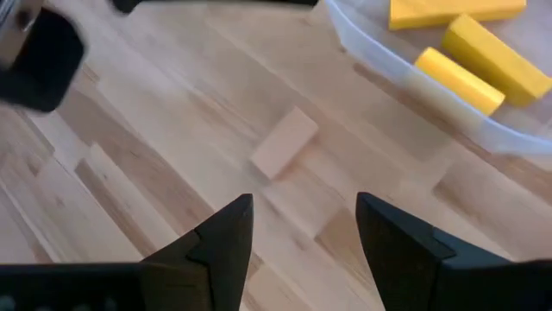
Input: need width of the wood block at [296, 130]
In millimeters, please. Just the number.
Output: 30
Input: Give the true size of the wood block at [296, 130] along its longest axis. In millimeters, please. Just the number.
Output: 61
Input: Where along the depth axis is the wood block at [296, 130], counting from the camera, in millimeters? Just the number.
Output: 239
